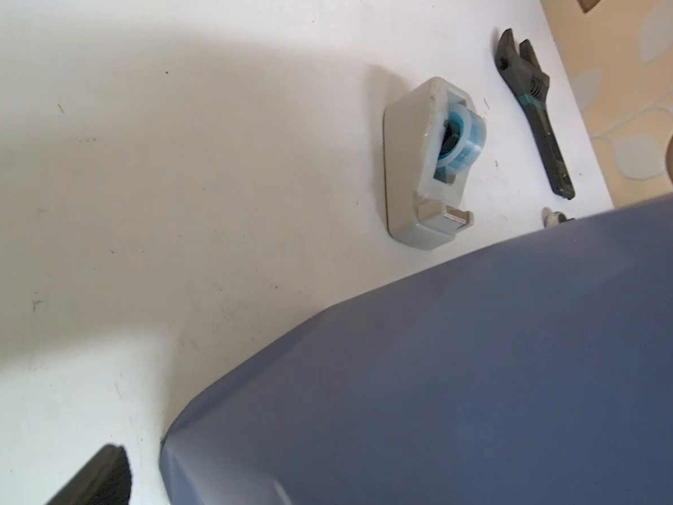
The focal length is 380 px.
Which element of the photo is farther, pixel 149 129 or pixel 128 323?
pixel 149 129

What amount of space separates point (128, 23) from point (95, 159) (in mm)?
90

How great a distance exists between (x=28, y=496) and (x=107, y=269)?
9.9 centimetres

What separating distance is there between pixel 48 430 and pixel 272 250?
0.148 meters

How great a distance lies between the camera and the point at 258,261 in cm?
23.6

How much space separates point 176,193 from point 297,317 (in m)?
0.105

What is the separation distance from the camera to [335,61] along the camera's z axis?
0.321 meters

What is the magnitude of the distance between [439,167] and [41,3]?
277 millimetres

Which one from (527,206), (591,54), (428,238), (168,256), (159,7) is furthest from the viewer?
(591,54)

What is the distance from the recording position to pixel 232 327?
216mm

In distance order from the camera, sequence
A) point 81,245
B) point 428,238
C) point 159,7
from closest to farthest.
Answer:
1. point 81,245
2. point 159,7
3. point 428,238

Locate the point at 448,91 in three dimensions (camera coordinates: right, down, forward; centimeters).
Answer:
(8.4, -11.7, 31.4)

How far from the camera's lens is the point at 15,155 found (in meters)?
0.166

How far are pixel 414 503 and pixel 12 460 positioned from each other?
17.0 cm

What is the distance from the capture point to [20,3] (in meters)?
0.182

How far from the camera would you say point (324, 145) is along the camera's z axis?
29.2cm

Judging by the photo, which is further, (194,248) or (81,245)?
(194,248)

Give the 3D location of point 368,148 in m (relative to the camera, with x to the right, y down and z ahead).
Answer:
(0.023, -0.079, 0.319)

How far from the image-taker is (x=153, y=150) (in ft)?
0.688

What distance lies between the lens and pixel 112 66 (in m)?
0.206

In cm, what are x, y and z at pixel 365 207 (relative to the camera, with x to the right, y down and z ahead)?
(1.9, -3.3, 30.2)

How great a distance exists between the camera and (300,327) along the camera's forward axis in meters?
0.237

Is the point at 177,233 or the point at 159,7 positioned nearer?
the point at 177,233
